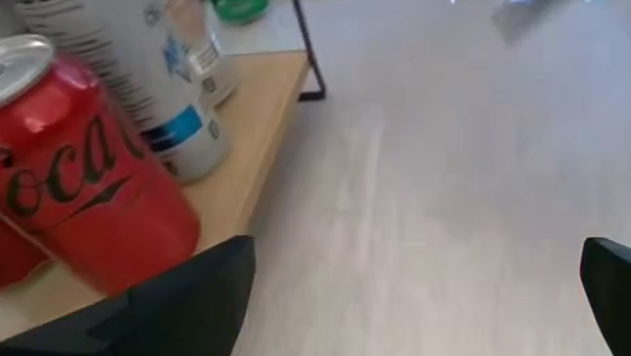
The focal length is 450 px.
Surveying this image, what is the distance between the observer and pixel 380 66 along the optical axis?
0.413 m

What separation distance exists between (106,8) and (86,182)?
8.4 centimetres

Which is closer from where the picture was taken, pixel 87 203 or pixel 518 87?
pixel 87 203

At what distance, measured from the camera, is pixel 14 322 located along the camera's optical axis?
0.260 metres

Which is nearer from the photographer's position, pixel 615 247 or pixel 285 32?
pixel 615 247

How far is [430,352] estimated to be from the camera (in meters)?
0.233

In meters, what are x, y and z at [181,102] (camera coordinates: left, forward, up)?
(0.075, 0.262, 0.043)

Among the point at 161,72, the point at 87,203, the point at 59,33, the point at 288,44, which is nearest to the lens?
the point at 87,203

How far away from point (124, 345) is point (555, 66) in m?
0.386

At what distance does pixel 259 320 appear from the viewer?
273mm

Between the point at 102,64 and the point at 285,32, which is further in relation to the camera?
the point at 285,32

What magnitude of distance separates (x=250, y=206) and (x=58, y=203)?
0.370 feet

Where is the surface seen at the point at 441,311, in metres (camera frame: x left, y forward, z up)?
(-0.072, 0.246, -0.075)

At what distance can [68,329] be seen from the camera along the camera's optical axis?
0.067 m

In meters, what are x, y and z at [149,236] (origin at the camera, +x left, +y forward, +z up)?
(0.079, 0.223, -0.028)

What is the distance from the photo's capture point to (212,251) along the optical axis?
0.319ft

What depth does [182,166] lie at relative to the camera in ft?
0.920

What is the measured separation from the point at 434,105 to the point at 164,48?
21.1cm

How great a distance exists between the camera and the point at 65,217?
192 mm

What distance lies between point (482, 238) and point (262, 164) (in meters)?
0.148

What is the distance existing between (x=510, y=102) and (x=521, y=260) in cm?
14.3

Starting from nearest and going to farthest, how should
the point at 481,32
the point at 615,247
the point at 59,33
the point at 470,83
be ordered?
1. the point at 615,247
2. the point at 59,33
3. the point at 470,83
4. the point at 481,32

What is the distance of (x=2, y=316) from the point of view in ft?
0.872
